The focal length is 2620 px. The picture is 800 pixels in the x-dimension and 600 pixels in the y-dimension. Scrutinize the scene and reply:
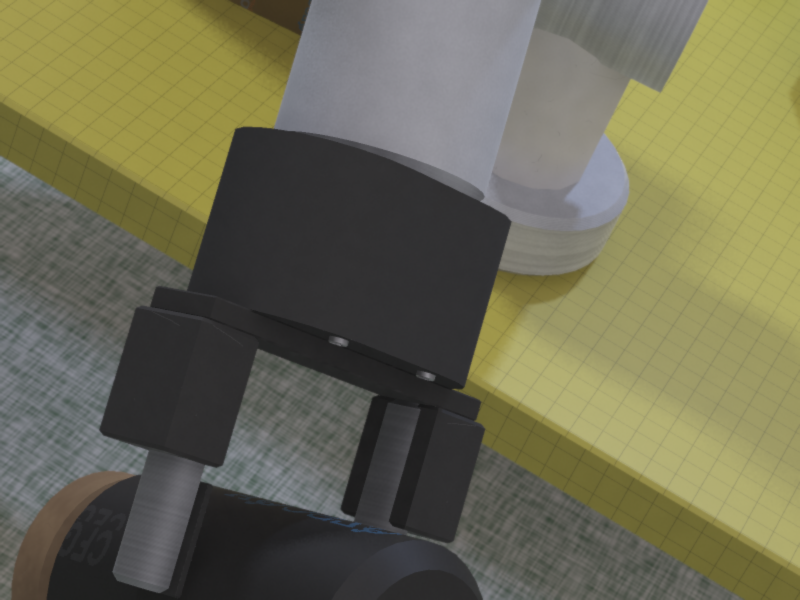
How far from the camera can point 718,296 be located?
4.064 feet

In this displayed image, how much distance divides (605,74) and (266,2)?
20.4 centimetres

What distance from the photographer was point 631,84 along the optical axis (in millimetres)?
1356

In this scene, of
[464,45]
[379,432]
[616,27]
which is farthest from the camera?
[616,27]

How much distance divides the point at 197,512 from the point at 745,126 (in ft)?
2.526

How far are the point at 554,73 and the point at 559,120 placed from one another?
0.081 ft

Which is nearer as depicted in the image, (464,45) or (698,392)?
(464,45)

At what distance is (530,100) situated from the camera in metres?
1.161

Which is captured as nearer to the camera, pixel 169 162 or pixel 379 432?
pixel 379 432

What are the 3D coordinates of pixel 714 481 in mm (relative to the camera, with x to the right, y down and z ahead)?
(136, 78, 1132)

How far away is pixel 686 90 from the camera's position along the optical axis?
1.370 m

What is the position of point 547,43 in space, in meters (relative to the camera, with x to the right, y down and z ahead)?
(0.064, -0.112, 1.144)

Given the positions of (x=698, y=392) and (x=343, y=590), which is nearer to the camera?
(x=343, y=590)

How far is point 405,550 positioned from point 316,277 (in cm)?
7.1

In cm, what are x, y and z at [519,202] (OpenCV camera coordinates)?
(5.4, -4.4, 117.6)

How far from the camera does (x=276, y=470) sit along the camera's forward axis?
2.192 m

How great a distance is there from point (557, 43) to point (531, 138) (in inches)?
1.98

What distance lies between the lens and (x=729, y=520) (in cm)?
111.6

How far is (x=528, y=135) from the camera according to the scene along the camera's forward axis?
1171 millimetres

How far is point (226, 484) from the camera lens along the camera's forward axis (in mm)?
2158

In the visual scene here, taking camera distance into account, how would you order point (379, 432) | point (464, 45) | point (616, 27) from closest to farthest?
point (464, 45) < point (379, 432) < point (616, 27)

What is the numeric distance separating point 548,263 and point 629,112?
0.562 feet

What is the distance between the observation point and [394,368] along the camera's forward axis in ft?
2.234
